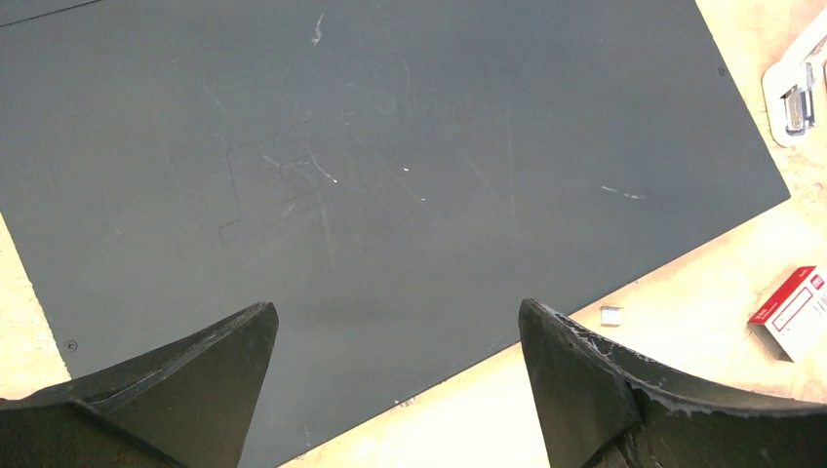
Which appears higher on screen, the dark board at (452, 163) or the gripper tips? The dark board at (452, 163)
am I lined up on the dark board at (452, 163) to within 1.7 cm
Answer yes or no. No
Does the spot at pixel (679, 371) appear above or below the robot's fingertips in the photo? Below
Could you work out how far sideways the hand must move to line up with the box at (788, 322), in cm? 28.2 cm to the right
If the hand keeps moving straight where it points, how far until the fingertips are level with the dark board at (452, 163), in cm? Approximately 12.0 cm
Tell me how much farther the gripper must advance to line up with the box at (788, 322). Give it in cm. Approximately 8.0 cm
